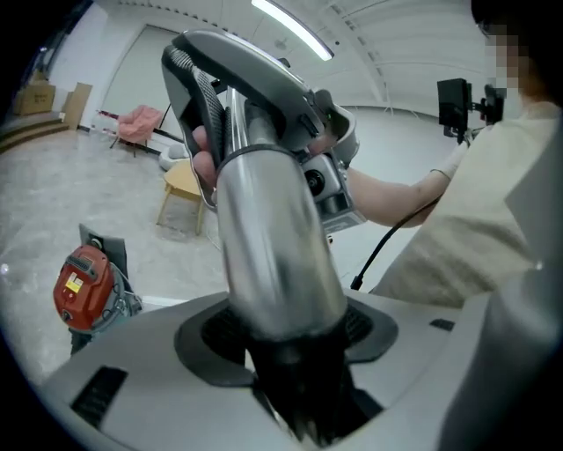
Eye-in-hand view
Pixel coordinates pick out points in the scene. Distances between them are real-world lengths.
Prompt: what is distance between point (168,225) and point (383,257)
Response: 216.9 centimetres

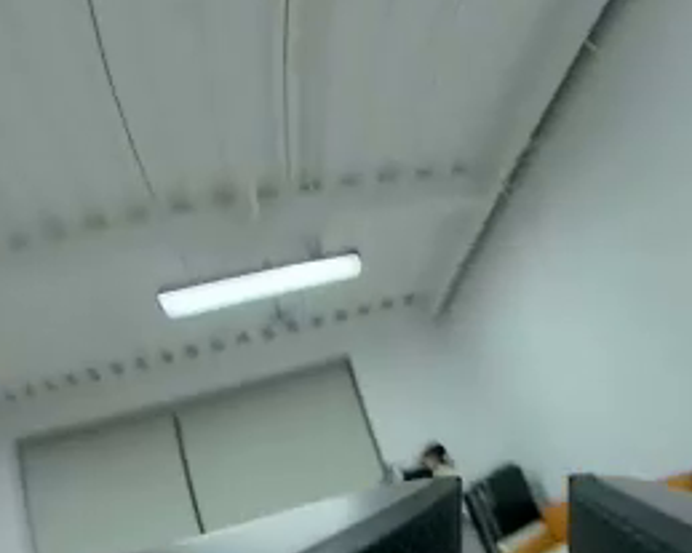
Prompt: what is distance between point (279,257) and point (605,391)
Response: 232.1 centimetres

